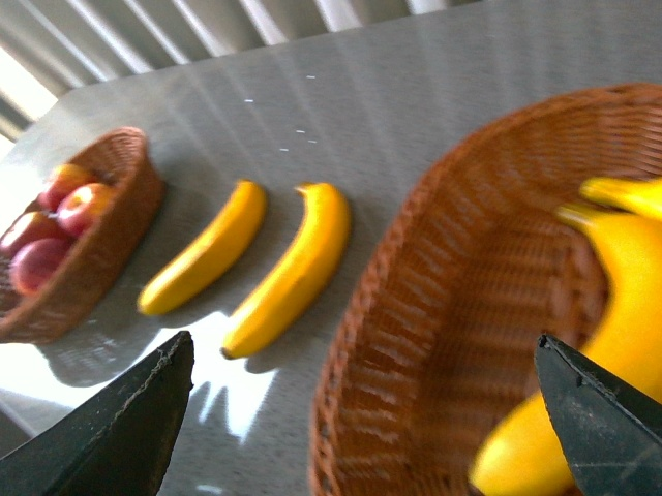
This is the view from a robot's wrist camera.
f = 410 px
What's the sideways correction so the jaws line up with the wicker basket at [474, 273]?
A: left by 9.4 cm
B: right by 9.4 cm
B
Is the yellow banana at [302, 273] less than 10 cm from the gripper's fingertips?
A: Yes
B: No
B
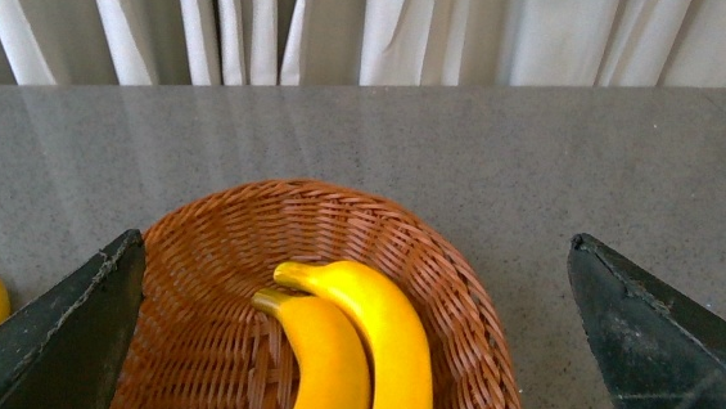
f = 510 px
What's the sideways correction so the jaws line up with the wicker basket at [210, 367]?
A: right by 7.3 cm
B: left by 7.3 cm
B
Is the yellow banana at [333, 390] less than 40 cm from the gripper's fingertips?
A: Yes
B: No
A
